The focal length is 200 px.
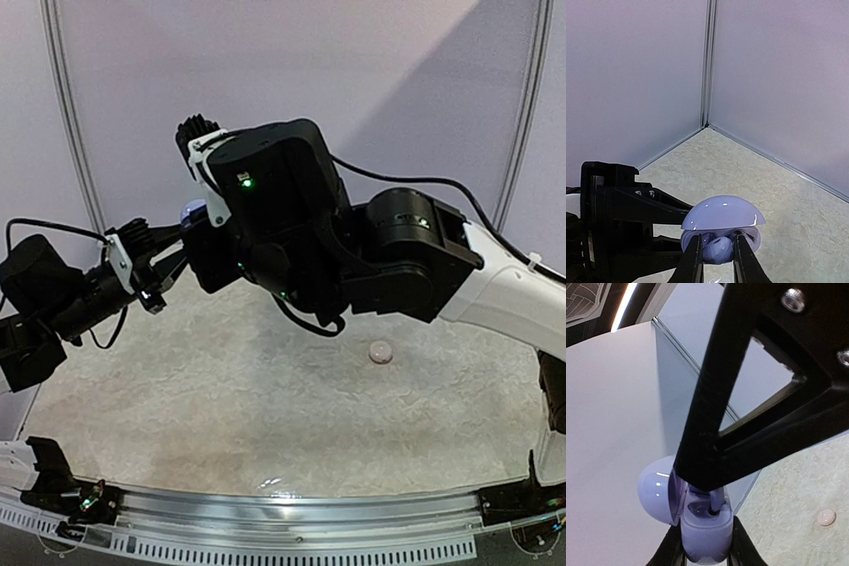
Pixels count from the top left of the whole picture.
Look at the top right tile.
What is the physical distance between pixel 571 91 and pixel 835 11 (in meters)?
0.73

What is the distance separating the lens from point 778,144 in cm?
74.3

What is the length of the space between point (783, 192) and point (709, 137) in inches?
15.14

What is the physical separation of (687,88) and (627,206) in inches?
27.63

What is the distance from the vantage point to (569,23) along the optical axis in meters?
0.33

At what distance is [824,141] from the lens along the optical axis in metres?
0.61

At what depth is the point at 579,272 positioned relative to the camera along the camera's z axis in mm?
77

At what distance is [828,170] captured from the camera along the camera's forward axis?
0.64 metres

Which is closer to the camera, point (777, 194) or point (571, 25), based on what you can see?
point (571, 25)

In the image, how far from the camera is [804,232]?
0.51 metres

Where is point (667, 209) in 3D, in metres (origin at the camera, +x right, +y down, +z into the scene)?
(-0.025, 0.043, 0.121)

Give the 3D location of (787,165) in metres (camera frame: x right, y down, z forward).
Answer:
(0.314, 0.094, 0.740)

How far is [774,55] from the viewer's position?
1.946 ft

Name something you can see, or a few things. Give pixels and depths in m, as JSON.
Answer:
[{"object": "earbuds", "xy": [721, 250], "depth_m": 0.085}, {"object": "open case", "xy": [723, 213], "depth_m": 0.096}]

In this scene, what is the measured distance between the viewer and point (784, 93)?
24.94 inches

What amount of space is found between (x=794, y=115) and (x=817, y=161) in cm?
19.6

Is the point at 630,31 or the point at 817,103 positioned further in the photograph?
the point at 817,103

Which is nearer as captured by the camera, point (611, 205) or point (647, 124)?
point (611, 205)
